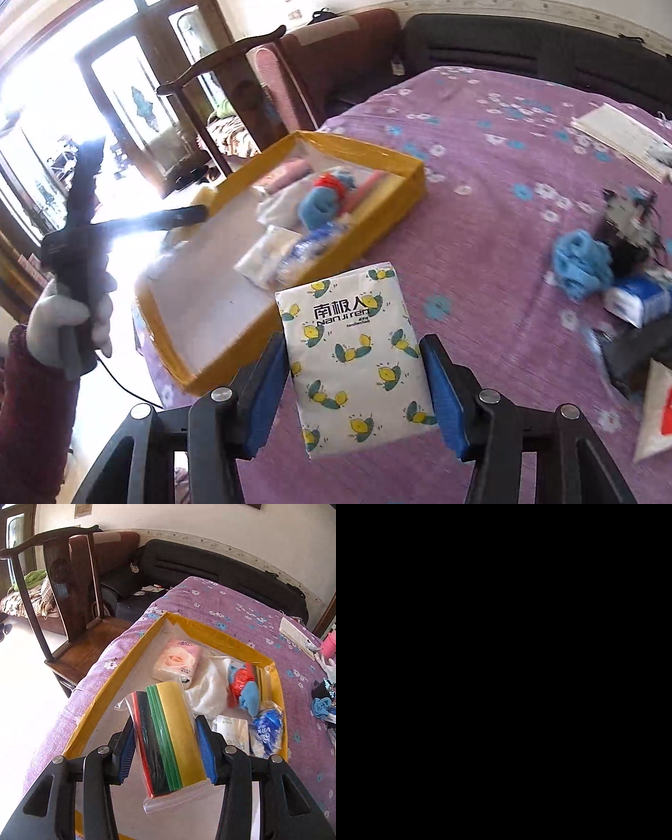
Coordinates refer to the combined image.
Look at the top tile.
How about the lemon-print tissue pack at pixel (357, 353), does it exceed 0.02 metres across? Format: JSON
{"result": true}
